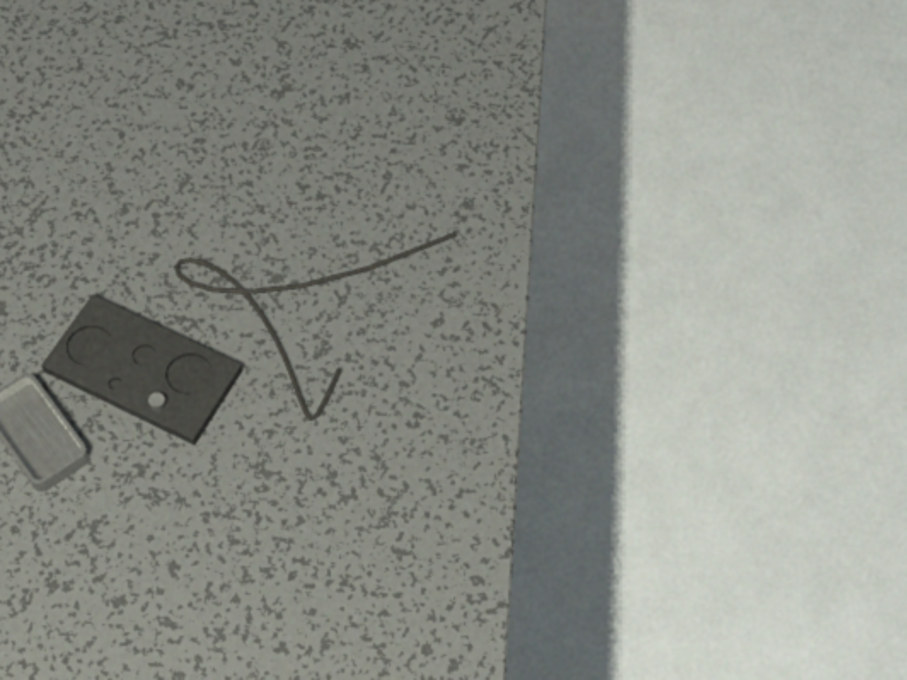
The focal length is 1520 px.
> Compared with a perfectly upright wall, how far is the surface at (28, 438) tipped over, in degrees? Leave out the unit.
90
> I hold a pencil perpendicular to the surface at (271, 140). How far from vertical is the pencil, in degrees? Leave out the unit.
0
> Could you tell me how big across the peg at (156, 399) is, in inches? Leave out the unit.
0.4
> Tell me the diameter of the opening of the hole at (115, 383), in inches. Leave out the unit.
0.4
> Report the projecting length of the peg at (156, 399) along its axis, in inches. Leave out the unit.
0.3
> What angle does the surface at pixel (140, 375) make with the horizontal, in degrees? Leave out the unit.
1
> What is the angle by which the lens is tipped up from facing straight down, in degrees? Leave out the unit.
29
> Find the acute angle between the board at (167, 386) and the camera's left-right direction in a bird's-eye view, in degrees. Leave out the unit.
26
